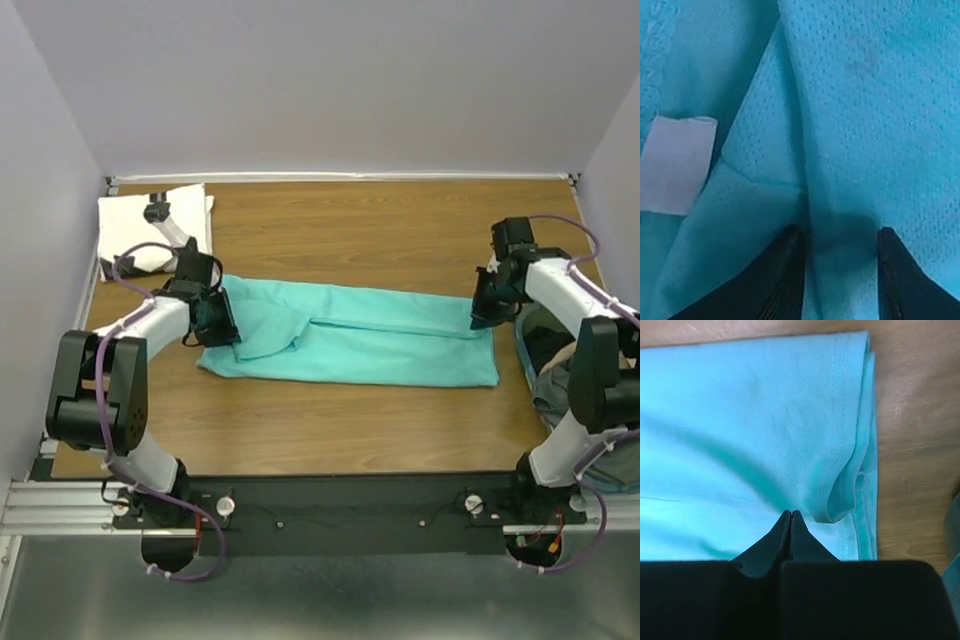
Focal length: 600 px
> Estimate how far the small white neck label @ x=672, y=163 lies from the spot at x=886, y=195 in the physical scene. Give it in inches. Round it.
Approximately 2 inches.
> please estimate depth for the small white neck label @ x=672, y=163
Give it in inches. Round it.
Approximately 5 inches.
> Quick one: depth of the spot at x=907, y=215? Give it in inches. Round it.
Approximately 6 inches.
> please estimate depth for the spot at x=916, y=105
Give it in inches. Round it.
Approximately 5 inches.
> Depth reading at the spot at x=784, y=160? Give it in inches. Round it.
Approximately 5 inches.
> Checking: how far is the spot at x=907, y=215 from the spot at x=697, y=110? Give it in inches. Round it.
Approximately 2 inches.
